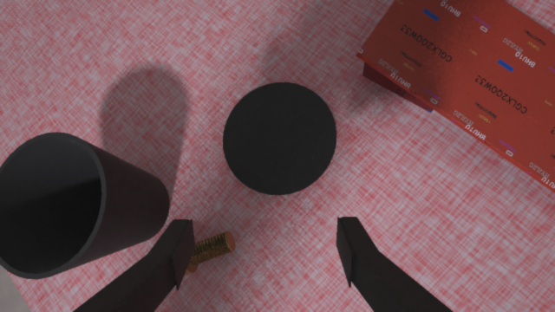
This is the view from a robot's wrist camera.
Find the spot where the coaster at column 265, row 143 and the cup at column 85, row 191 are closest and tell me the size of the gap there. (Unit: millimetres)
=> approximately 57 mm
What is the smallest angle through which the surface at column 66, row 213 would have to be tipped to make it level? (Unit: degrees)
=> approximately 81 deg
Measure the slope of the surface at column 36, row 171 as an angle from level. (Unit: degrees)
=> approximately 81 deg
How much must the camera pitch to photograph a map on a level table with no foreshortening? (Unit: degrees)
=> approximately 16 deg
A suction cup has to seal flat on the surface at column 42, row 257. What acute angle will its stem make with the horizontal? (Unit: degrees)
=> approximately 9 deg
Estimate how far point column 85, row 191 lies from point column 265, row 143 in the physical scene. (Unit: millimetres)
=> approximately 150 mm
